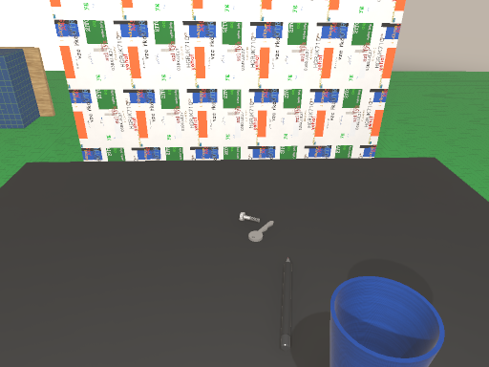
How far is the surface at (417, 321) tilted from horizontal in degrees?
83 degrees.
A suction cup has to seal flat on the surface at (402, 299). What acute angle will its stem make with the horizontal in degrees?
7 degrees.
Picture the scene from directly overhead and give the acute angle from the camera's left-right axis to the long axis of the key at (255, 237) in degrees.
62 degrees.
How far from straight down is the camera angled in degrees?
61 degrees.
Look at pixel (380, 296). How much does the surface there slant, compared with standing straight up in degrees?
7 degrees.
